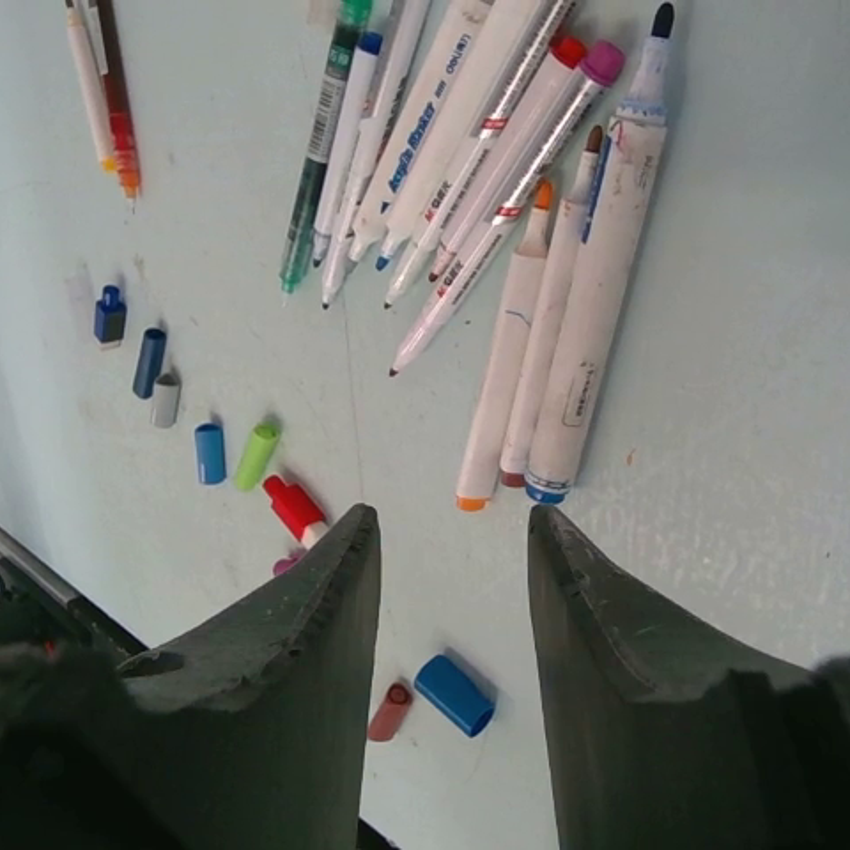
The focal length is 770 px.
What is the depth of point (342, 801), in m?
0.104
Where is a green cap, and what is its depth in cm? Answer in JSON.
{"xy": [264, 434], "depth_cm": 34.6}
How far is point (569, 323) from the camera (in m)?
0.213
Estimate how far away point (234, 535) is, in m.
0.405
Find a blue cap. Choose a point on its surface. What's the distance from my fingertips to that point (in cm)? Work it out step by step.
Where the fingertips would meet: at (452, 517), depth ≈ 14.9 cm
Blue cap: at (208, 434), depth ≈ 38.3 cm
Forward = object depth - fingertip depth = 38.3 - 14.9 = 23.4 cm
Right of the fingertips ≈ -12.4 cm
Down from the fingertips ≈ -1.3 cm
Distance = √(forward² + right² + down²) = √(23.4² + (-12.4)² + (-1.3)²) = 26.5 cm
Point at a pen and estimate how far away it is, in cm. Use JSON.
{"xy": [640, 123], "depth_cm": 18.8}
